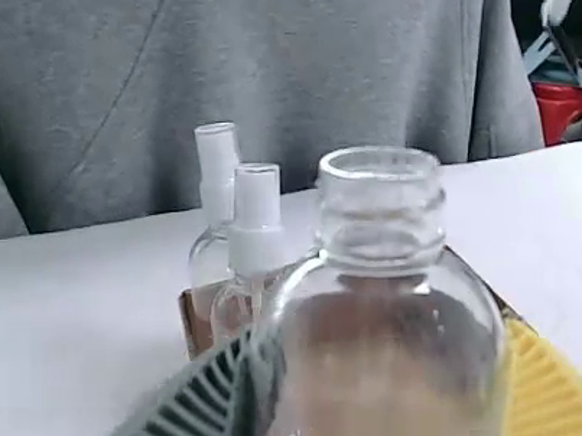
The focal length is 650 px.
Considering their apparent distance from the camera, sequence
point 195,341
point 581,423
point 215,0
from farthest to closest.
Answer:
point 215,0 > point 195,341 > point 581,423

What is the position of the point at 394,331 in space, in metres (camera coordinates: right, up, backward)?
(0.016, -0.017, -0.097)

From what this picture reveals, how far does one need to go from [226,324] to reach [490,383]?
0.643 feet

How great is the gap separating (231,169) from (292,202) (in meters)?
0.24

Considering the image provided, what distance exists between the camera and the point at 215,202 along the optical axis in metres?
0.29

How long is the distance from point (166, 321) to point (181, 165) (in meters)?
0.16

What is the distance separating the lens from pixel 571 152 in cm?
56.9

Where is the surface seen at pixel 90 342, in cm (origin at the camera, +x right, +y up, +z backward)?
(-11.7, -7.3, -40.1)

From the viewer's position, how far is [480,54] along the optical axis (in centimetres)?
56.2

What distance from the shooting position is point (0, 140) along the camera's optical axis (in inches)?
19.84

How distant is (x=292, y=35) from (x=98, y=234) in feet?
0.68

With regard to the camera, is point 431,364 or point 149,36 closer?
point 431,364

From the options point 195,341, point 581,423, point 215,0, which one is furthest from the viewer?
point 215,0

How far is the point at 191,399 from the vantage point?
0.10 meters

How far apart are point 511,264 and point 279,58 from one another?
0.759 feet

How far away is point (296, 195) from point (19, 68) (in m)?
0.22

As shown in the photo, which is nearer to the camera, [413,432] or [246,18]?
[413,432]

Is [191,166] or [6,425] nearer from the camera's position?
[6,425]

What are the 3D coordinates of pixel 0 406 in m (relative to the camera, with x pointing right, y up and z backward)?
(-0.152, -0.099, -0.363)

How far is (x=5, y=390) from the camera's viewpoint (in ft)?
1.23

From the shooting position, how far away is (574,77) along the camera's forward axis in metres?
1.38

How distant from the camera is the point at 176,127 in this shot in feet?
1.67

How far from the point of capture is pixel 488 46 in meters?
0.56
